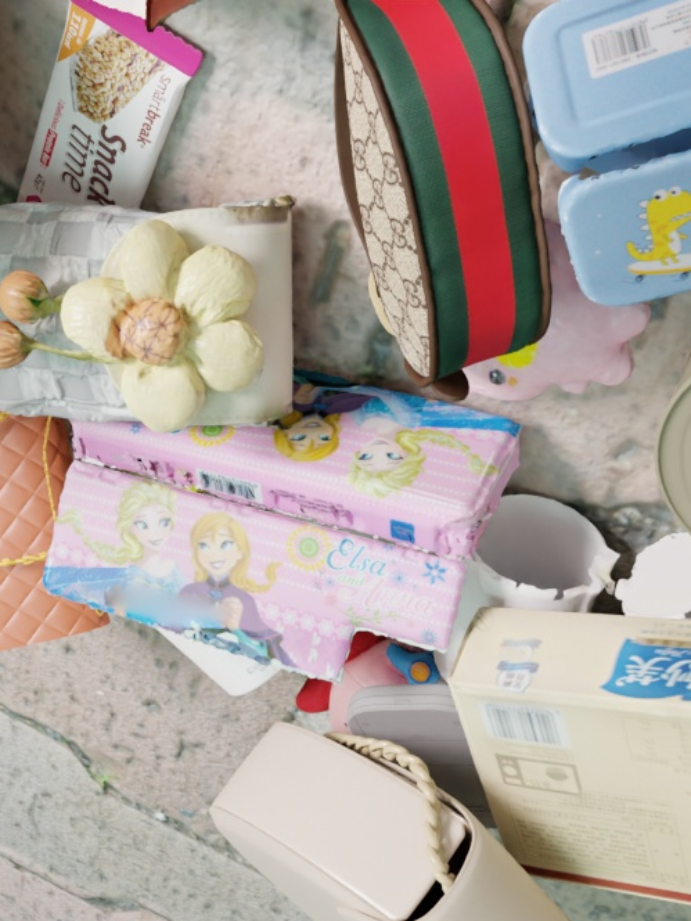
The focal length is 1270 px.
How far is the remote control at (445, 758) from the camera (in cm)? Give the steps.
Edge pixels: (347, 722), (491, 819)
Real span across the view: about 9.8 cm
Span in pixels = sqrt((491 - 347)^2 + (819 - 722)^2) = 174 px
Distance from the camera = focal length * real span / span in pixels = 1270 * 9.8 / 174 = 71.5 cm
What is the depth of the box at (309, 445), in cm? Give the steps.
Edge pixels: (167, 635), (515, 460)
Real span across the view: about 19.7 cm
Span in pixels = sqrt((515 - 167)^2 + (635 - 460)^2) = 390 px
Distance from the camera = focal length * real span / span in pixels = 1270 * 19.7 / 390 = 64.2 cm
